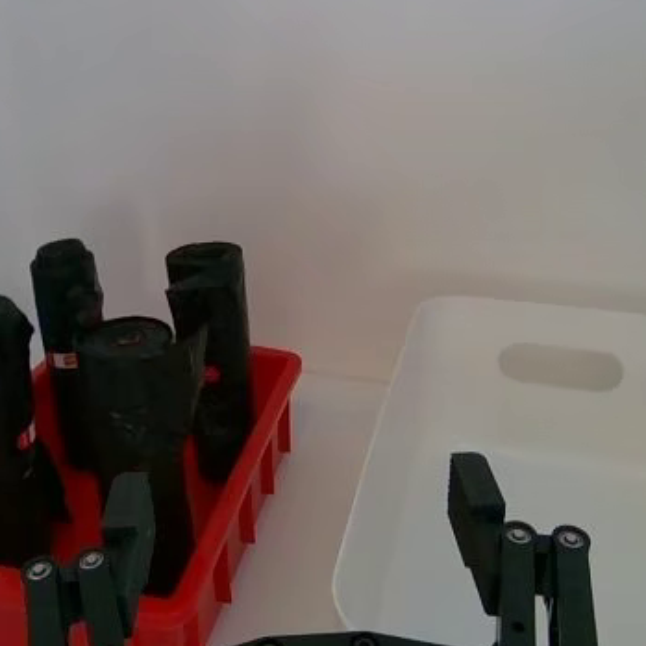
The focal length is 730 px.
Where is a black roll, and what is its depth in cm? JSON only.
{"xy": [206, 271], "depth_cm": 43.1}
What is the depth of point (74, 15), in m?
0.573
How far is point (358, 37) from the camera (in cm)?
52.0
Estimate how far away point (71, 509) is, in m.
0.466
